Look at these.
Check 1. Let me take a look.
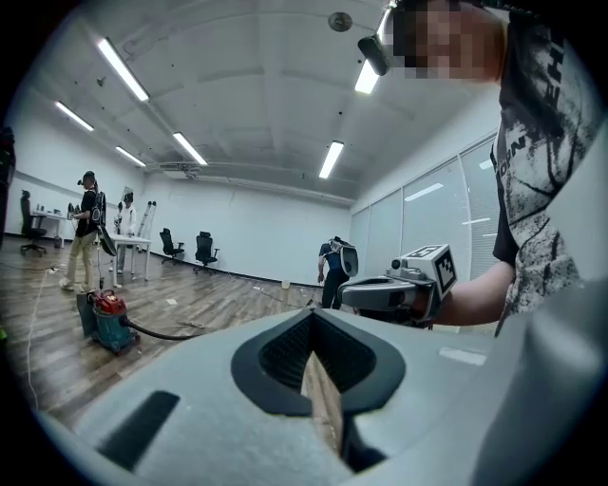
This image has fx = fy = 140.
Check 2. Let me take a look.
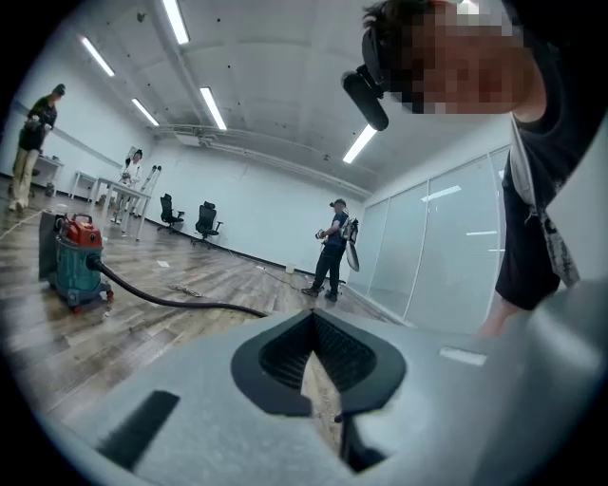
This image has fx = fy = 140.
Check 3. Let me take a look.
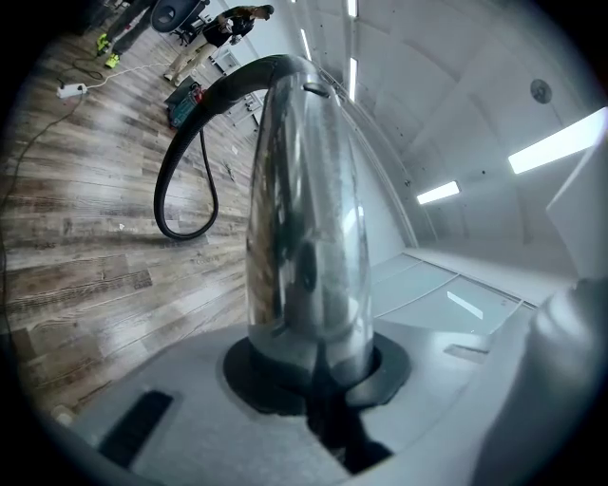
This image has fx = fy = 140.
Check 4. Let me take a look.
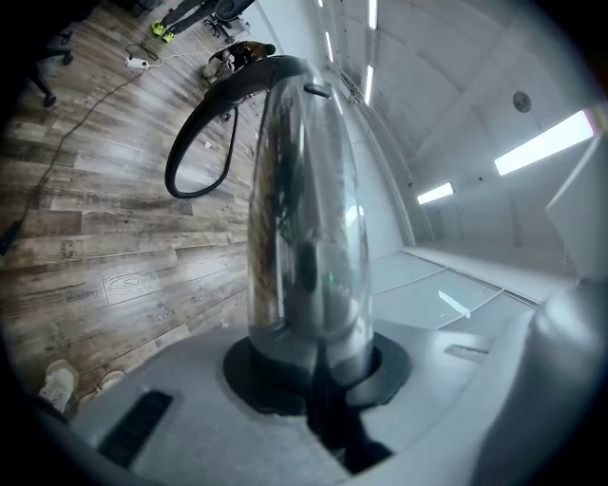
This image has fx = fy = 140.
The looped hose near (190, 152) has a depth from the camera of 0.8 m.
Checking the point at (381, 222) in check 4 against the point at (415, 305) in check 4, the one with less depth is the point at (415, 305) in check 4.
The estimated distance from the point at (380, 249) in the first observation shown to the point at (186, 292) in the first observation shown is 3.7 m.
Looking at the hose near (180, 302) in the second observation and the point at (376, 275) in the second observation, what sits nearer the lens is the hose near (180, 302) in the second observation.
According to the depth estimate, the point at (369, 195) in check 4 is 4.2 m from the camera.
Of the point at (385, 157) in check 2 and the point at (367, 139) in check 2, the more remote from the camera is the point at (385, 157) in check 2.
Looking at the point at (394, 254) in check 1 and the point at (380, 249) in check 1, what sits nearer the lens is the point at (394, 254) in check 1.
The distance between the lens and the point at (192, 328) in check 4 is 0.6 m.
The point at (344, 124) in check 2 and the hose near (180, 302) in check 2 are 4.2 m apart.
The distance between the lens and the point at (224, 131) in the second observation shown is 3.1 m.
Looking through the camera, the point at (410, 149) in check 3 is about 2.9 m away.
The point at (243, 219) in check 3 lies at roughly 1.6 m from the camera.
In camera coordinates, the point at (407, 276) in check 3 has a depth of 2.5 m.
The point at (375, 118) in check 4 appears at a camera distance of 3.4 m.
